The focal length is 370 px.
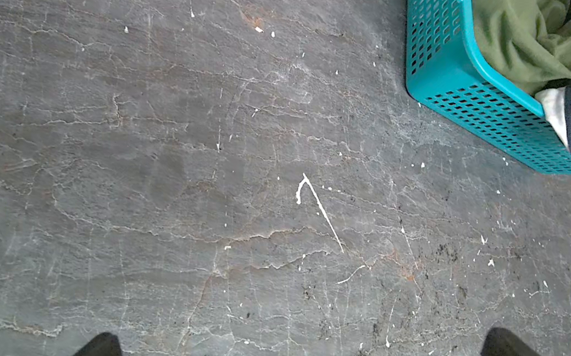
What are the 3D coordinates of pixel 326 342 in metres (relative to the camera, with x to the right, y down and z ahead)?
(0.032, 0.114, 0.284)

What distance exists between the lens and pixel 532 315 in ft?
1.392

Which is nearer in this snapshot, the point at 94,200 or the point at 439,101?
the point at 94,200

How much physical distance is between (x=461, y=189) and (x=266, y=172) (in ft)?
0.814

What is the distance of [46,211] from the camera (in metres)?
0.216

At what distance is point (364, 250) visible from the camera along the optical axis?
322 mm

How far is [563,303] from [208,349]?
18.13 inches

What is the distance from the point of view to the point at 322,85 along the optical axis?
13.44 inches

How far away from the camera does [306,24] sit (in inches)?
13.74

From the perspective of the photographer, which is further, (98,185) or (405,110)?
(405,110)

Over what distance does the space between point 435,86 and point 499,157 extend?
176mm

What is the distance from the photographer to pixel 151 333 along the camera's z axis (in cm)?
22.9

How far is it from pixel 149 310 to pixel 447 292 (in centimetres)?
27.5

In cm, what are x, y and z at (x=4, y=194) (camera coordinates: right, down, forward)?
(-15.2, 0.7, 20.8)

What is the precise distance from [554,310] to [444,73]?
322 mm

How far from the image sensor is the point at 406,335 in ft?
1.062

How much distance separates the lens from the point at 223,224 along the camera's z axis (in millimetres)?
265

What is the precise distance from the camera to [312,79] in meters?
0.337

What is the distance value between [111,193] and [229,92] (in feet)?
0.365

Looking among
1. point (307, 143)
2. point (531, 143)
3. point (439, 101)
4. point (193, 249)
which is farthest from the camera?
point (531, 143)

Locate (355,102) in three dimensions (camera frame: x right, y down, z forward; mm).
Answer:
(70, -71, 358)

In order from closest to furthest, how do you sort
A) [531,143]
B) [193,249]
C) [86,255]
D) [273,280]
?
1. [86,255]
2. [193,249]
3. [273,280]
4. [531,143]

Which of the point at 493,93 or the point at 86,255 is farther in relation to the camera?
the point at 493,93
